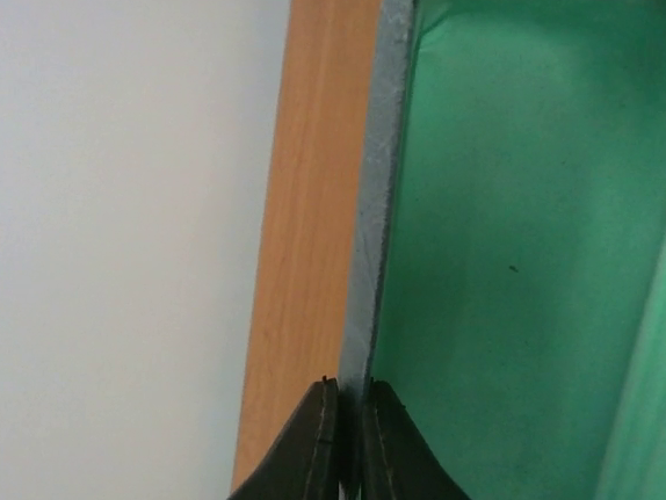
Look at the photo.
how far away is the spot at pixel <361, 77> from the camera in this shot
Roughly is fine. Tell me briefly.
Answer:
The spot at pixel <361, 77> appears at a camera distance of 24cm.
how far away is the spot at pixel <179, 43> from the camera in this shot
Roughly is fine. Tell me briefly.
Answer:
The spot at pixel <179, 43> appears at a camera distance of 30cm.
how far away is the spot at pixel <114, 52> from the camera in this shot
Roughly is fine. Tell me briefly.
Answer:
The spot at pixel <114, 52> appears at a camera distance of 28cm.
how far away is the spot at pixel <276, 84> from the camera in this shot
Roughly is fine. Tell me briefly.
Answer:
The spot at pixel <276, 84> appears at a camera distance of 35cm.
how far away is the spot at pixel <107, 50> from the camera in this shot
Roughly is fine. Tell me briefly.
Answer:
The spot at pixel <107, 50> appears at a camera distance of 28cm.
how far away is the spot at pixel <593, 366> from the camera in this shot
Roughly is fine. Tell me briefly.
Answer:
The spot at pixel <593, 366> appears at a camera distance of 14cm.
